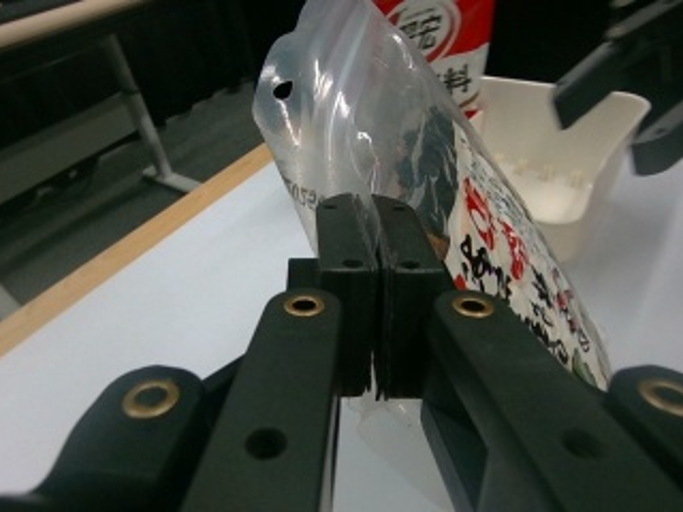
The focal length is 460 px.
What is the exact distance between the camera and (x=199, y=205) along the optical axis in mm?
539

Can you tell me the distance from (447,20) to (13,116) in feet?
6.26

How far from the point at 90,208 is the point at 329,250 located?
2.03 metres

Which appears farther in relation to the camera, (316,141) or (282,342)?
(316,141)

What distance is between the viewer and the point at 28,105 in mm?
1737

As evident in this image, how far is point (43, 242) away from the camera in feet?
5.53

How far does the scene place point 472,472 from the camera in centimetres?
7.0

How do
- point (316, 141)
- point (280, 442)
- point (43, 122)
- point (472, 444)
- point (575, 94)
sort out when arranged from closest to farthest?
point (280, 442) < point (472, 444) < point (316, 141) < point (575, 94) < point (43, 122)

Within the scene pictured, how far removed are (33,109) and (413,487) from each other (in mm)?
2071

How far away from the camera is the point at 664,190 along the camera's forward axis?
42.6 cm

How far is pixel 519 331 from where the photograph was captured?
2.70 inches

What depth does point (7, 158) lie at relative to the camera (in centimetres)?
143.1

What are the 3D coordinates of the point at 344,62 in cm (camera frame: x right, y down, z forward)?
(0.1, -5.1, 12.2)

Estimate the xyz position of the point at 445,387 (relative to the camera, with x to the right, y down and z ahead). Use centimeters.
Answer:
(1.7, 2.2, 7.7)

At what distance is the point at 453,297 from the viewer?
0.252ft

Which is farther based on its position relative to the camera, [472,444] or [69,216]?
[69,216]

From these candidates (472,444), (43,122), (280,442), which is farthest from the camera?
(43,122)

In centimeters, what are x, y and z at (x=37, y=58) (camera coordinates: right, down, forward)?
(-73.3, -47.6, 108.4)

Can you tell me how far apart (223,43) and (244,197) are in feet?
7.39

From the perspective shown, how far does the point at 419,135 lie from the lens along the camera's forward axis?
12.0cm

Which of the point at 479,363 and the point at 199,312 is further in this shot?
the point at 199,312

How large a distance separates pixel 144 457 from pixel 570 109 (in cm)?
25.4

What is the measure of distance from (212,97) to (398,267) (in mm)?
2677
